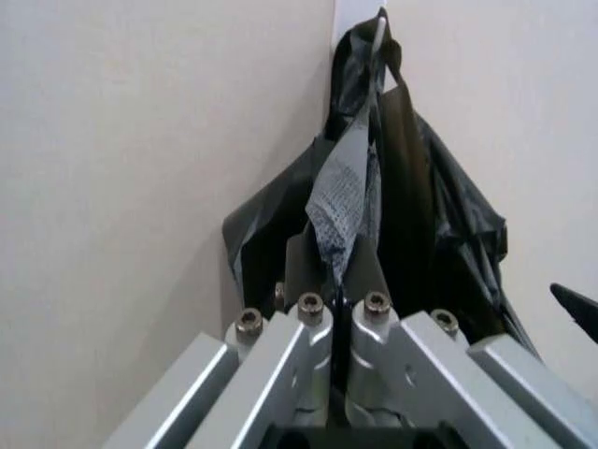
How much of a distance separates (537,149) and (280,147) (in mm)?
362

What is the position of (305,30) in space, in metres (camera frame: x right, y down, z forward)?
(0.008, -0.124, 0.258)

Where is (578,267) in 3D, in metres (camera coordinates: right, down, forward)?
(0.488, 0.055, 0.520)

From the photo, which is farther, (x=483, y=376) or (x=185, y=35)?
(x=185, y=35)

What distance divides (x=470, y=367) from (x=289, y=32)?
241mm

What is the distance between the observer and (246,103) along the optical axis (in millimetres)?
252

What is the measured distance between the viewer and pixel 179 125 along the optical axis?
23.6 centimetres

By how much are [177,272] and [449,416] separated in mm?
235

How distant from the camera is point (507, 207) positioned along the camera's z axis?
16.13 inches

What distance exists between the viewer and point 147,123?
0.744 ft

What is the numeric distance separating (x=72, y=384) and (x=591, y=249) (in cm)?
75.1

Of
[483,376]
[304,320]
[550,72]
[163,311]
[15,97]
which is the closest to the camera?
[483,376]

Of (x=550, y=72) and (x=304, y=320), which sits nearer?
(x=304, y=320)

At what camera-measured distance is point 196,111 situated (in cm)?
23.9

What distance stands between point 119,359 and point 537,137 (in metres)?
0.52

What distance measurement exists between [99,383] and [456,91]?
1.339ft

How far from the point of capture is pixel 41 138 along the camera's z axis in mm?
207

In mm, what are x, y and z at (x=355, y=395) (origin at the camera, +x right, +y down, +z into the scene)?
(19, 41, 96)

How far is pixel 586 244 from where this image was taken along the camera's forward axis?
1.670 ft

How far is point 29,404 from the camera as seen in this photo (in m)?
0.24

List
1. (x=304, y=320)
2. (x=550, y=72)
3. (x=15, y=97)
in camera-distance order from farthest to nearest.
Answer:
(x=550, y=72)
(x=15, y=97)
(x=304, y=320)

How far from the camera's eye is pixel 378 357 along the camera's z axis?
8.8 cm
